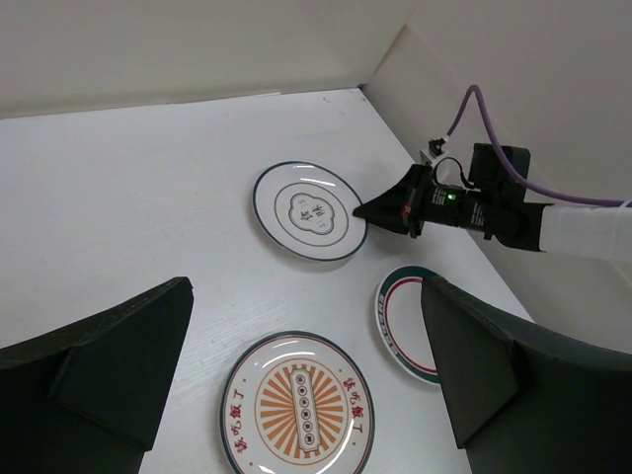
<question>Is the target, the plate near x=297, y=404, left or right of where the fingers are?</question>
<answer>Relative to my fingers, the plate near x=297, y=404 is on my left.</answer>
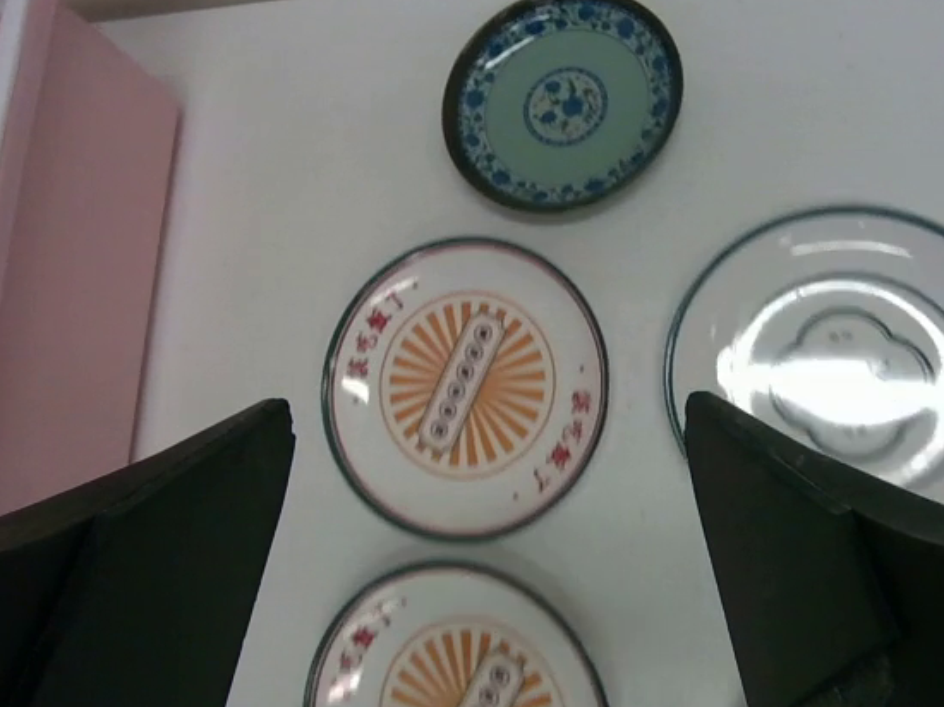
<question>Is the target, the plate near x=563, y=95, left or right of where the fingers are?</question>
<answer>Relative to my fingers, the plate near x=563, y=95 is on my right.</answer>
